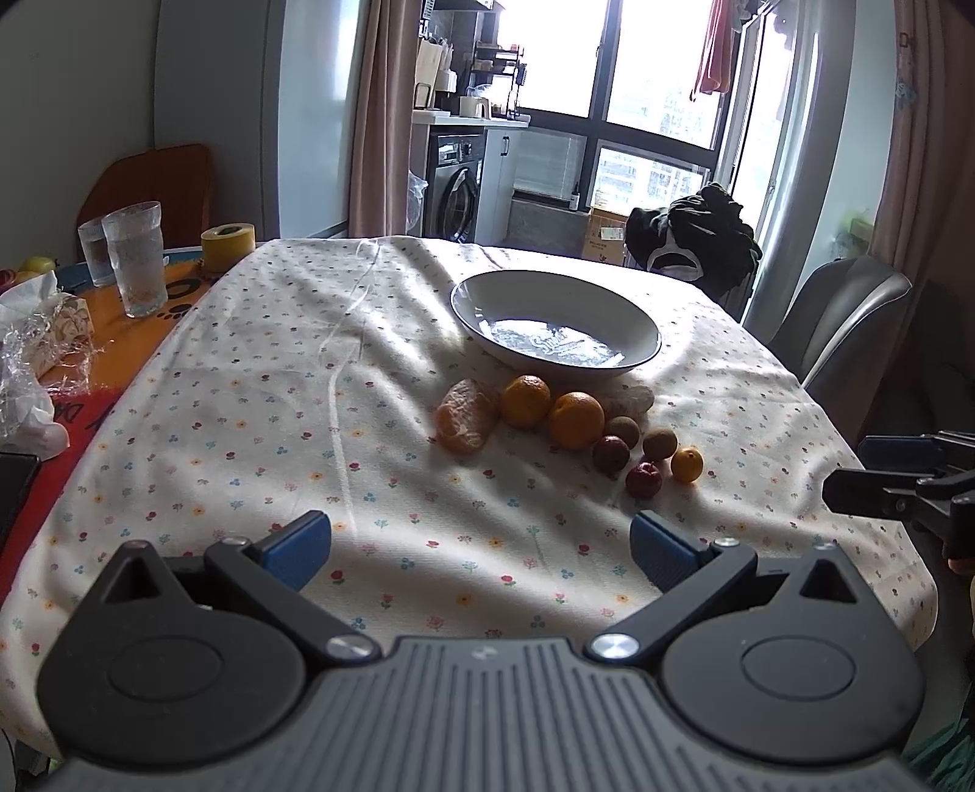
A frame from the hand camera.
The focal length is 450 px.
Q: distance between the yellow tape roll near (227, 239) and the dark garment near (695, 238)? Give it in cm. Straight line: 124.5cm.
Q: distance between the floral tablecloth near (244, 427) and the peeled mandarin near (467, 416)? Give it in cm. Straight line: 16.2cm.
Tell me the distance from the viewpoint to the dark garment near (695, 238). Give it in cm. 120.5cm from the camera.
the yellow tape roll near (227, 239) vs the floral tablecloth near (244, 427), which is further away It's the yellow tape roll.
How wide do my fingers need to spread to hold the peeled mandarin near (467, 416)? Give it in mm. My estimate is 41mm.
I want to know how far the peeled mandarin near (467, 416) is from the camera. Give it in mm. It's roughly 314mm from the lens.
